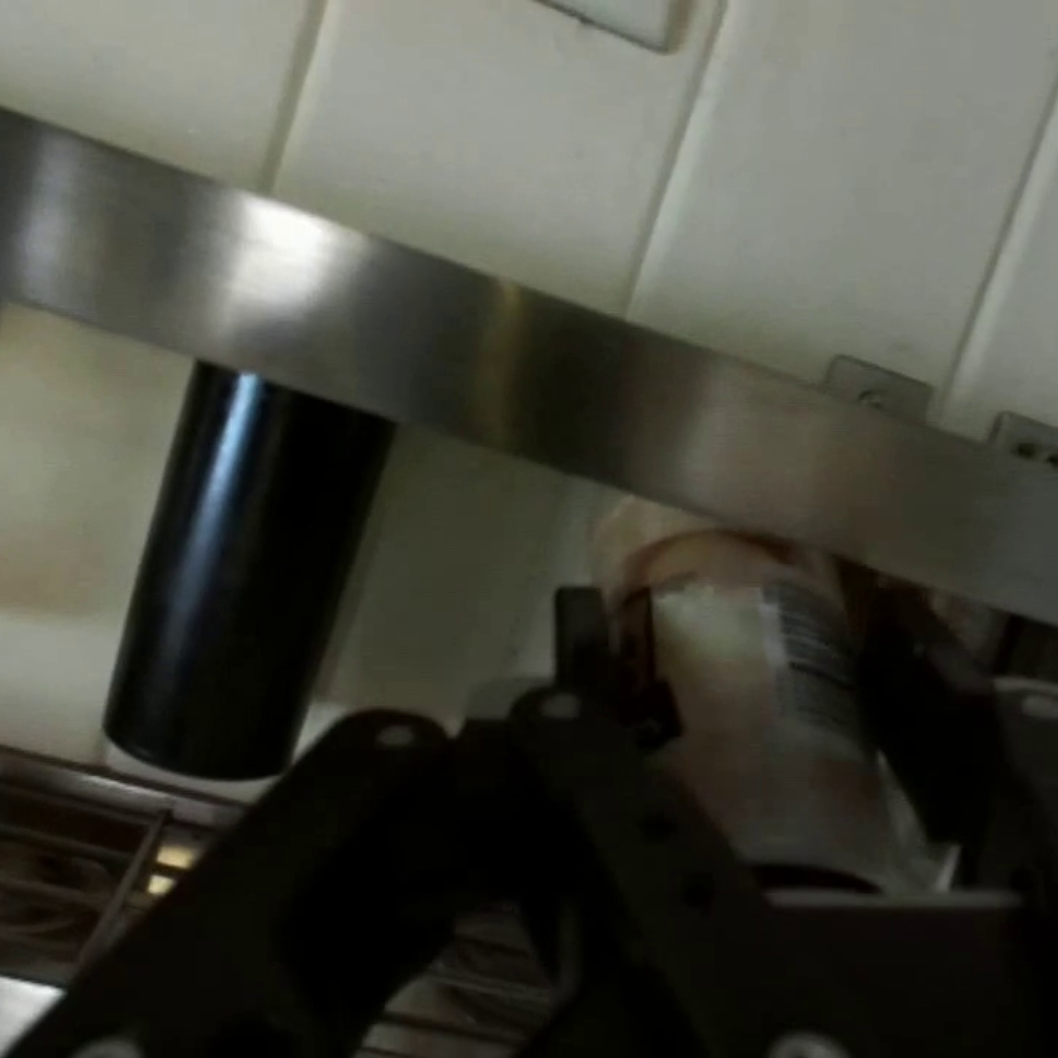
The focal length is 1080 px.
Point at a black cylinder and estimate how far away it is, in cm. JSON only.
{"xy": [274, 465], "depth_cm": 19.6}
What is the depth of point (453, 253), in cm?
24.4
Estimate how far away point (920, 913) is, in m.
0.095
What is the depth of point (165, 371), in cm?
24.0
